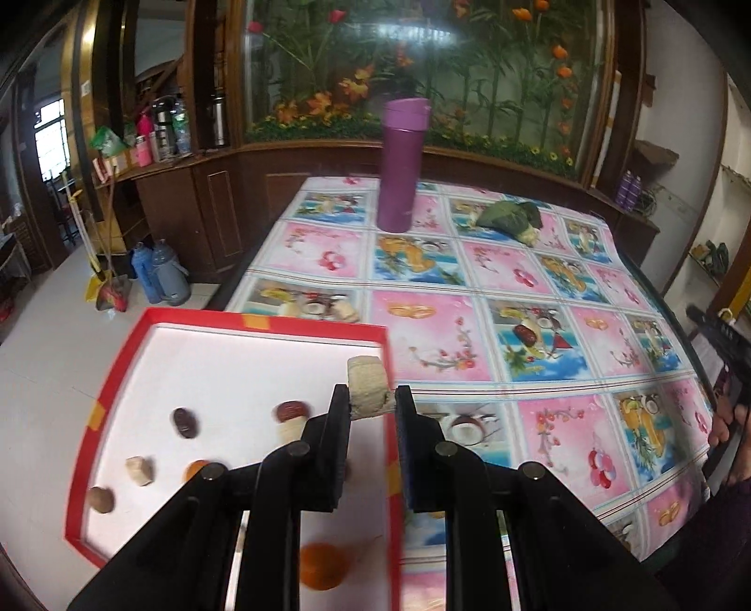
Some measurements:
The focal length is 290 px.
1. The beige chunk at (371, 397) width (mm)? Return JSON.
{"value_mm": 16}
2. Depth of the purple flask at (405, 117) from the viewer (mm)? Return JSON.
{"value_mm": 331}
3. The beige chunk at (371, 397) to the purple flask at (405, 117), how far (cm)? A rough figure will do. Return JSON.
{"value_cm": 38}
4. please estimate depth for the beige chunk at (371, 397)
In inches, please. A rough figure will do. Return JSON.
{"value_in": 4}
